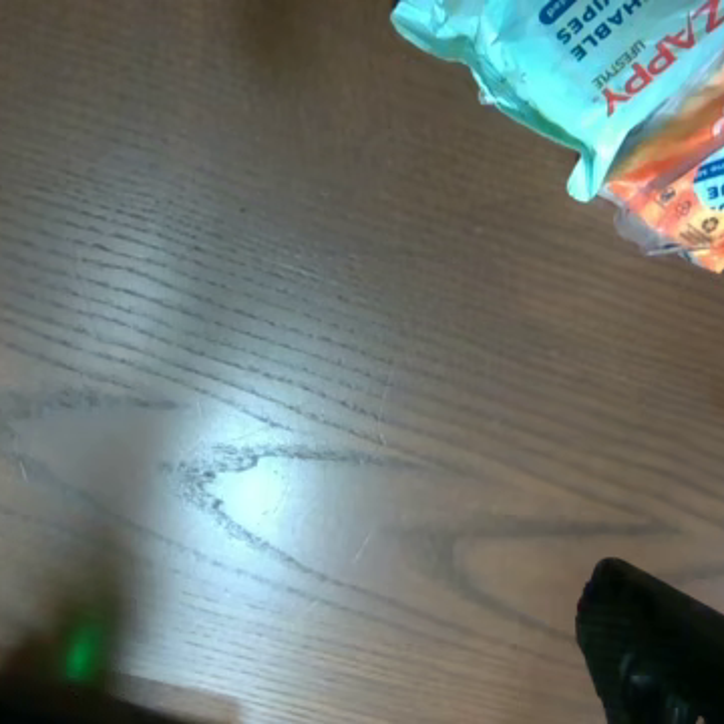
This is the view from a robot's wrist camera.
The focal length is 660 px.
the teal pack offset from fingertips: right by 8.3 cm, up by 6.8 cm and forward by 11.9 cm
sideways offset of the orange packet from fingertips: right by 13.3 cm
Camera frame vertical offset sign from the gripper's centerline for the orange packet: up
the orange packet distance along gripper axis: 12.4 cm
